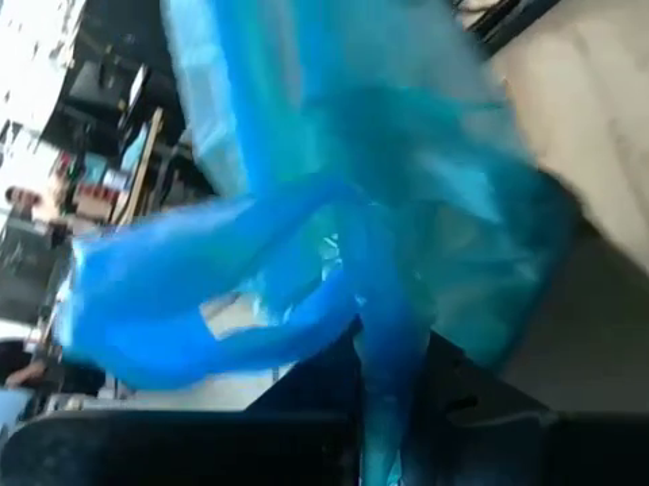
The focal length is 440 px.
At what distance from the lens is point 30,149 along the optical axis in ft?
12.811

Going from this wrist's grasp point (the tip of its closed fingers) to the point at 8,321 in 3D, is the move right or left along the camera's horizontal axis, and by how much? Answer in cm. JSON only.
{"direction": "left", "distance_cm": 275.8}

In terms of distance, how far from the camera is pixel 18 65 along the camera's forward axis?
12.882 ft

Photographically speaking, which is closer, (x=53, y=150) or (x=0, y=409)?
(x=0, y=409)

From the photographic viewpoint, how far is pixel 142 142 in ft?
12.629

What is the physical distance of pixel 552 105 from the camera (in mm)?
545

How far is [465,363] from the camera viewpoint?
0.233ft

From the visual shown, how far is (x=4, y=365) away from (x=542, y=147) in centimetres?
420.9

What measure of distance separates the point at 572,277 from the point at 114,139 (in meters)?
4.669

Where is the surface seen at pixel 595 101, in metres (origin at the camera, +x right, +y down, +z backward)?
(0.312, -0.162, -0.499)

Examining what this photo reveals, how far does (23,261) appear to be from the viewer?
3.869 m

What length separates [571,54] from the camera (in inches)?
21.57

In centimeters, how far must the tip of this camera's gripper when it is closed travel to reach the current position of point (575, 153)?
49.4

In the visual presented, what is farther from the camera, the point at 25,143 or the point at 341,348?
the point at 25,143

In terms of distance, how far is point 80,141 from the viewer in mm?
4077

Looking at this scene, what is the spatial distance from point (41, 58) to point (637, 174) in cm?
491.3

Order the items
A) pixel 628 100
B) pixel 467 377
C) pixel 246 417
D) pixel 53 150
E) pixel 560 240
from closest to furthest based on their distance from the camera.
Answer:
pixel 246 417 → pixel 467 377 → pixel 560 240 → pixel 628 100 → pixel 53 150

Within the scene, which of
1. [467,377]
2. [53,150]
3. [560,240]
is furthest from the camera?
[53,150]

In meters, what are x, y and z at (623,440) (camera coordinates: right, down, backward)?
(0.024, 0.016, -0.034)

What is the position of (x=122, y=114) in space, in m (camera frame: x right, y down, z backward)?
(-1.983, -1.267, -4.277)

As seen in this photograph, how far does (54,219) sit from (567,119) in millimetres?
4099

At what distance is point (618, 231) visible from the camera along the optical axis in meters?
0.432

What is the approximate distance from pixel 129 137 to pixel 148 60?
88.2 cm

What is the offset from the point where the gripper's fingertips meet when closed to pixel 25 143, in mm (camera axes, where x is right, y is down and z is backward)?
(-2696, -912, -3782)

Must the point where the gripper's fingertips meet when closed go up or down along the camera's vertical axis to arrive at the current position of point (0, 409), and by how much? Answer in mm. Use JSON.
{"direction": "down", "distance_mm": 1329}

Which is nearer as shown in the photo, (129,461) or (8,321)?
(129,461)

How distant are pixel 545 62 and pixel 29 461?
0.680 m
